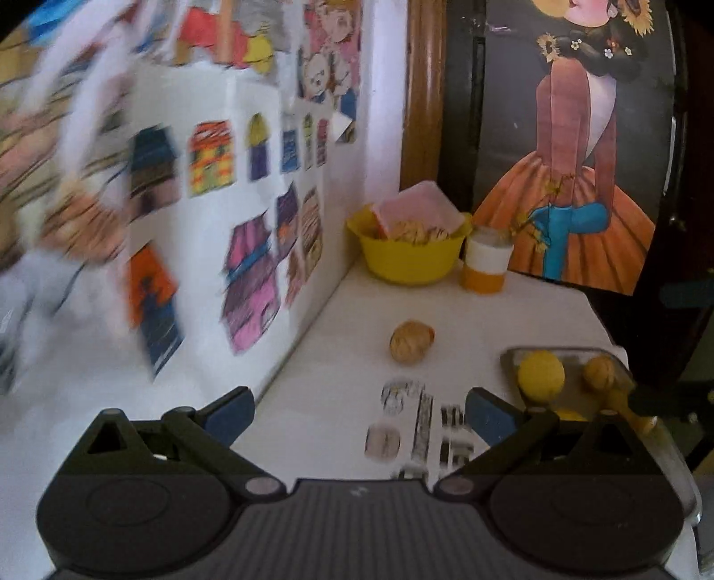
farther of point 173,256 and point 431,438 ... point 431,438
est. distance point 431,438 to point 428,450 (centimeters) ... 1.6
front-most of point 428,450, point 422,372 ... point 428,450
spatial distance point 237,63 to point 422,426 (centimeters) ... 35.6
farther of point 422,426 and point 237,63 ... point 422,426
